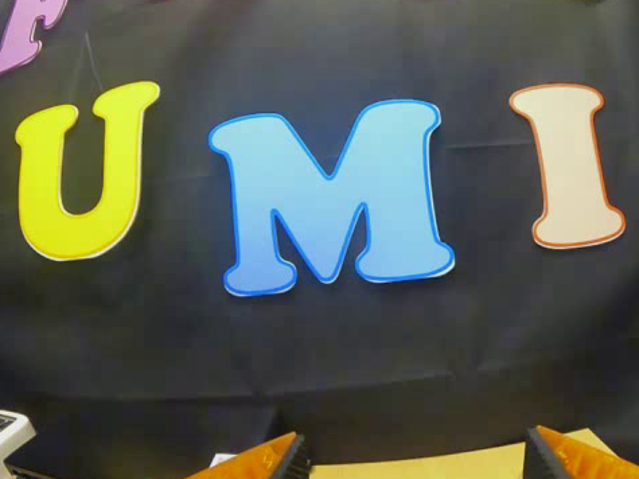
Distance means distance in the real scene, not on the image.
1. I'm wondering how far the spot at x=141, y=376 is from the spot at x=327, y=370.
The spot at x=141, y=376 lies at a distance from the spot at x=327, y=370 of about 32.8 centimeters.
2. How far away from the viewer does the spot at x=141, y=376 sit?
Relative to the camera, the spot at x=141, y=376 sits at a depth of 66.5 centimeters.
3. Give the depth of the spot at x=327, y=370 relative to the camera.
Along the camera's viewing axis, the spot at x=327, y=370 is 62.8 centimeters out.
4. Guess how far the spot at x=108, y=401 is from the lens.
The spot at x=108, y=401 is at a depth of 65.6 centimeters.
